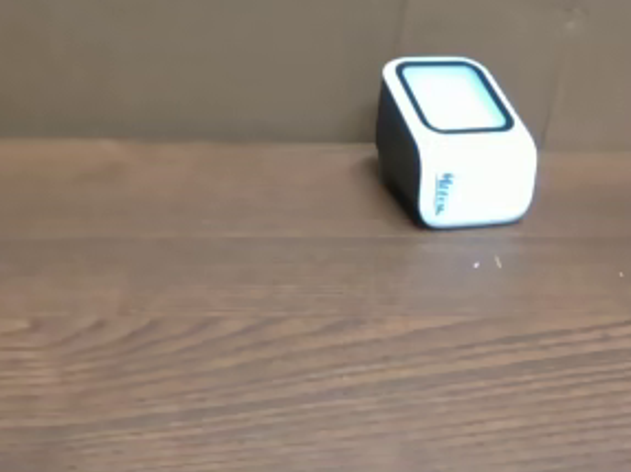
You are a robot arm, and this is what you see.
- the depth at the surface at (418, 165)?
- 490 mm
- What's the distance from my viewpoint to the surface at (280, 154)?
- 600 mm
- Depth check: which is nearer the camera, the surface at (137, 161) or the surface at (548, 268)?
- The surface at (548, 268)
